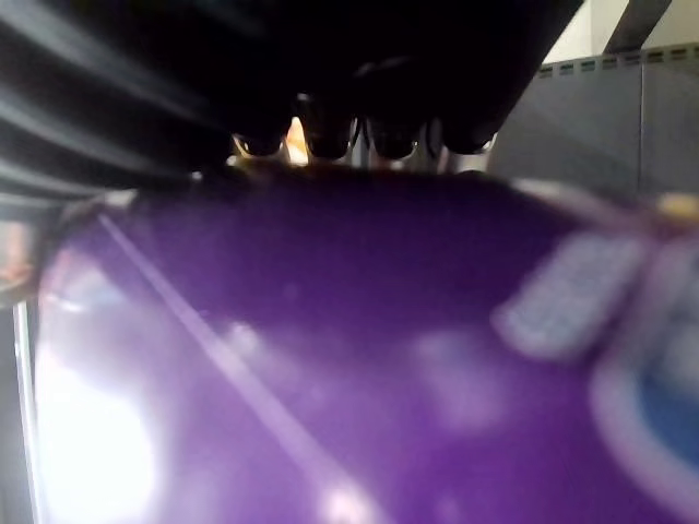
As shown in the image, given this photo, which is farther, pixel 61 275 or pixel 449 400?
pixel 61 275

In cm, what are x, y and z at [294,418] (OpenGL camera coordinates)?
(-0.9, -2.8, -6.4)

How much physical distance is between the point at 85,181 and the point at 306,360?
0.196ft

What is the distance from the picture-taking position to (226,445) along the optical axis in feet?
0.215

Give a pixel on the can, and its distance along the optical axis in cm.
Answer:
(360, 348), 6.8 cm

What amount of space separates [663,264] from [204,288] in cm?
11.1

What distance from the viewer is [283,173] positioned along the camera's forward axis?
0.090 metres

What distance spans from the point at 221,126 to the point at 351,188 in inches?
1.38

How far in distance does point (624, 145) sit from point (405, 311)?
51.7cm

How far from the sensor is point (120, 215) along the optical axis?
0.087 m

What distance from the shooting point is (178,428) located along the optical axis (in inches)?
2.73

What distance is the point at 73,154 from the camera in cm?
6.4

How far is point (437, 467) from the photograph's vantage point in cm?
5.8

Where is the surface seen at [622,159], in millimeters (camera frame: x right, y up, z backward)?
(356, 146, -418)

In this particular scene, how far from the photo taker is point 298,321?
71 millimetres

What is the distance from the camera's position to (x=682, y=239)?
0.086m
